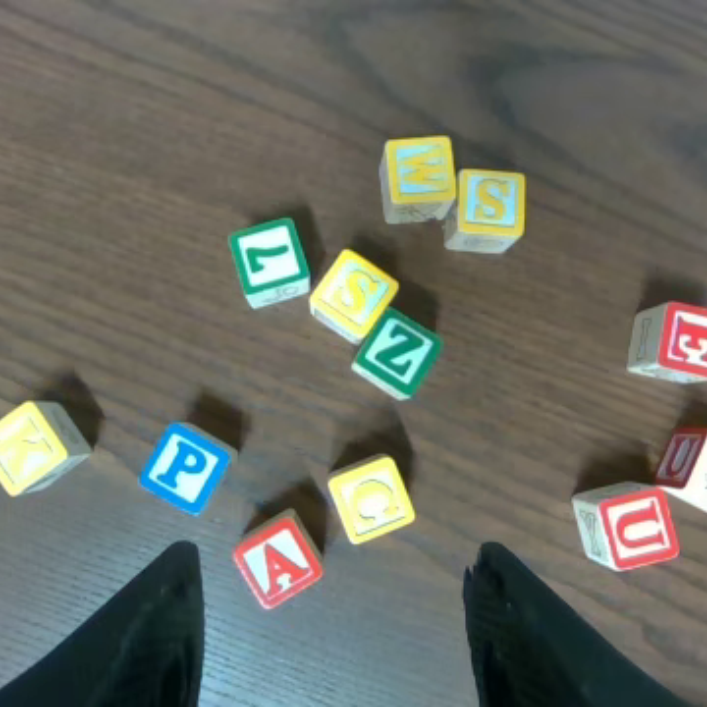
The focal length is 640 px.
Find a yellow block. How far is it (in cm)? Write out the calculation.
Location: (368, 488)
Opposite edges: (357, 463), (384, 533)
Apparent size = sqrt((384 - 357)^2 + (533 - 463)^2) = 75 px
Real size: about 3.1 cm
Distance from the camera = focal length * real size / apparent size = 640 * 3.1 / 75 = 26.5 cm
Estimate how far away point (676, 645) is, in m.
0.297
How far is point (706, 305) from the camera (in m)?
0.316
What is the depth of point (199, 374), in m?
0.308
